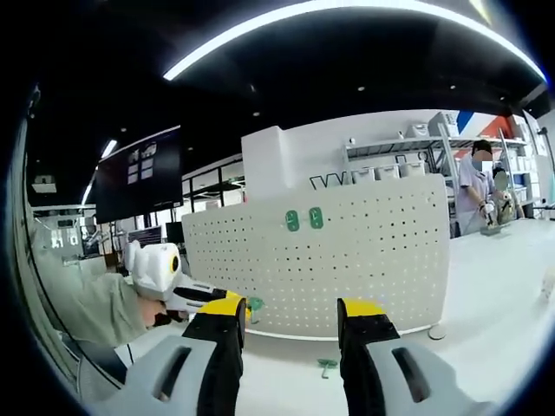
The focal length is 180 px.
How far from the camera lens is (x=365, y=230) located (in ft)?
1.12

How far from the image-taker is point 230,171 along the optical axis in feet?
13.29

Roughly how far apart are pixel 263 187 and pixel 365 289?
2716mm

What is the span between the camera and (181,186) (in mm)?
628

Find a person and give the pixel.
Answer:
[473,195]

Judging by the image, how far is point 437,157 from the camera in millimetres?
2213

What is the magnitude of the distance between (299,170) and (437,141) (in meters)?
2.33

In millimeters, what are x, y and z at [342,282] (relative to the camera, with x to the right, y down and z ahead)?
(116, 151, 362)

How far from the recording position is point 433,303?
11.39 inches

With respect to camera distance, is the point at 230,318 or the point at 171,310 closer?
the point at 230,318

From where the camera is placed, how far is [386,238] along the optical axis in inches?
12.94

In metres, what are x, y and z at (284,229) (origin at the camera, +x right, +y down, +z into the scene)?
(-0.006, 0.036, 0.398)

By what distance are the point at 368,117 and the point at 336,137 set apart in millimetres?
686

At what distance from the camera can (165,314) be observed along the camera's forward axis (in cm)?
18.8

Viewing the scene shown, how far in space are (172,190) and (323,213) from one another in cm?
58.6

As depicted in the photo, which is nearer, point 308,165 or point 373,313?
point 373,313

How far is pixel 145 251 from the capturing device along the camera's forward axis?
0.593 ft

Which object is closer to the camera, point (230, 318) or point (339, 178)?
point (230, 318)
